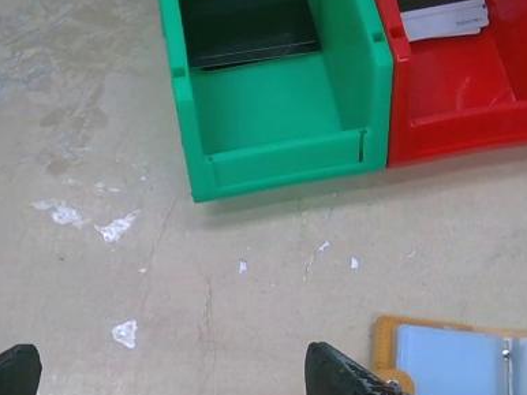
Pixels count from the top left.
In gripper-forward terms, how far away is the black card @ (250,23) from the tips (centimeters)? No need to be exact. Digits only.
30
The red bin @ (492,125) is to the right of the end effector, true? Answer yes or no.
yes
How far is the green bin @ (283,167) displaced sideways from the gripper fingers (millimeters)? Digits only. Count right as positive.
+60
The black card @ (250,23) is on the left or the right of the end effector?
right
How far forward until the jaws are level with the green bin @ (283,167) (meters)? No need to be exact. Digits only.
0.18
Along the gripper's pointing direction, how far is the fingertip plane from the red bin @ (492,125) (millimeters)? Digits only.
194
